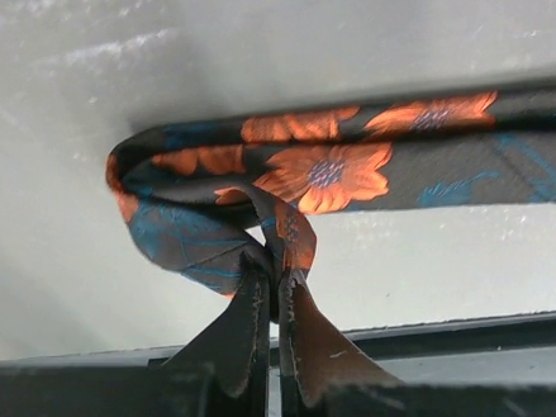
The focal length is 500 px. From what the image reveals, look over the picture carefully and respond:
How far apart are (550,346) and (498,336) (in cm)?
2.8

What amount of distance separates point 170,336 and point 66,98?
0.164 m

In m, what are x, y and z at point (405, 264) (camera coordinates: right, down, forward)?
(0.056, 0.024, 0.216)

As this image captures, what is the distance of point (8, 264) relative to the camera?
0.222 meters

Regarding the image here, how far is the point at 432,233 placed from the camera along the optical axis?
19.9 cm

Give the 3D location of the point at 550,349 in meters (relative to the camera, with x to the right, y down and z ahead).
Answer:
(0.153, 0.079, 0.276)

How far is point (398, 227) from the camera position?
19.6cm

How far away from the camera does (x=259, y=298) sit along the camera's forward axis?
115mm

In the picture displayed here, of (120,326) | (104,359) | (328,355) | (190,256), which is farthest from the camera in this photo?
(104,359)

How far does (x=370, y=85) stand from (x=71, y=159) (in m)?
0.103

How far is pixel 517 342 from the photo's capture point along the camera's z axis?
0.911ft

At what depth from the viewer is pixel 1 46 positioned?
13.7cm

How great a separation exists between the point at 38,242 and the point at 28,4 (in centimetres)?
11.2

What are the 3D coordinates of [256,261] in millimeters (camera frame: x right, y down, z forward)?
(-6, 15, 140)

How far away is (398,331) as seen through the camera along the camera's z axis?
27.1cm

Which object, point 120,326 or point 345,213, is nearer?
point 345,213

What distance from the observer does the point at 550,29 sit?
130 millimetres

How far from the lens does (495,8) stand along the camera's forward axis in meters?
0.126

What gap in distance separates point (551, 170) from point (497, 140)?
0.069 feet

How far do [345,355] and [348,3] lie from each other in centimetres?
8.8

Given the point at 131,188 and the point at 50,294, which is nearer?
the point at 131,188

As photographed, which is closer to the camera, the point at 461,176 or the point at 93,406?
the point at 93,406

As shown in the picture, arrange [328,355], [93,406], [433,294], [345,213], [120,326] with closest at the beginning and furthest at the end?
[93,406] < [328,355] < [345,213] < [433,294] < [120,326]
